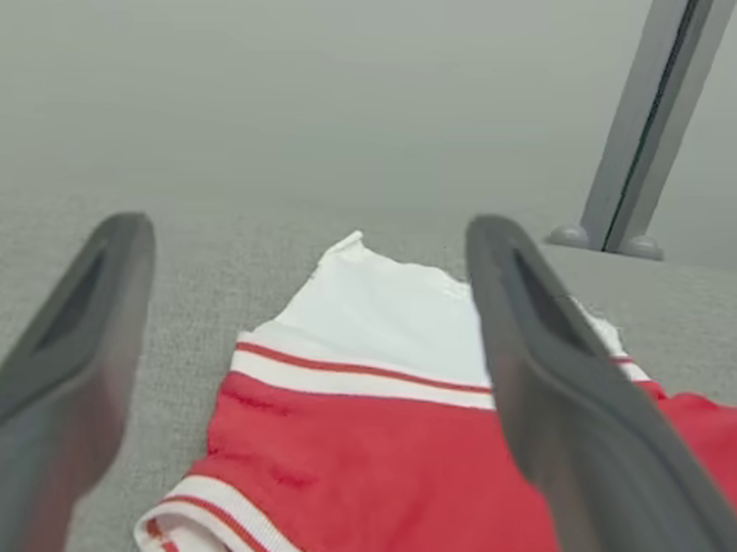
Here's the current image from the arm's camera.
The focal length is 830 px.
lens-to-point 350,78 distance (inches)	29
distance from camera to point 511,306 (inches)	4
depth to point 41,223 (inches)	16
